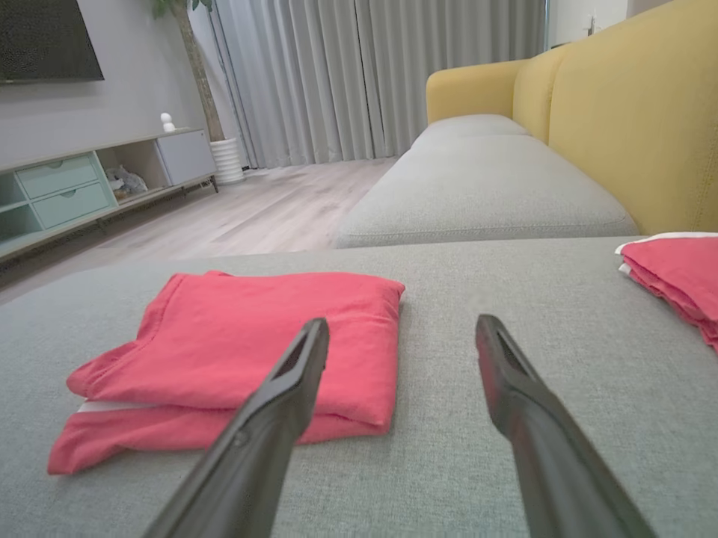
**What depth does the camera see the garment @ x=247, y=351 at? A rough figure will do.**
About 249 millimeters from the camera.

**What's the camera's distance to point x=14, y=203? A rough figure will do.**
I'd say 1833 millimeters.

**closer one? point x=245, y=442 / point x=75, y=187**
point x=245, y=442

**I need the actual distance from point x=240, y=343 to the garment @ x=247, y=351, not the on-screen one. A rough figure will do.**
It's about 10 millimeters.

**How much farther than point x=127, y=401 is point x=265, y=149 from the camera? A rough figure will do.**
About 3837 millimeters further away.

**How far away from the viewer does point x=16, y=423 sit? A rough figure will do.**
Maybe 280 millimeters.

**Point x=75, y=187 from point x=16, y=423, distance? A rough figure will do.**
About 2277 millimeters, straight-line.

